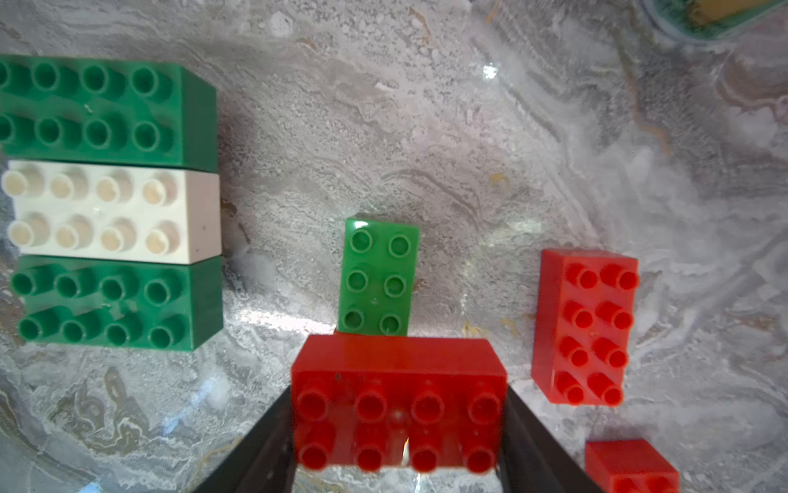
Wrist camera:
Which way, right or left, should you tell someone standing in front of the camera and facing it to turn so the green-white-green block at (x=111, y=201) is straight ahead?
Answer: right
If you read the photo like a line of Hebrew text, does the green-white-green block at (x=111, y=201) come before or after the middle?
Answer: after
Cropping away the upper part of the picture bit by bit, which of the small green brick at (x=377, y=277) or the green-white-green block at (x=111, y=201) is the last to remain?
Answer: the small green brick
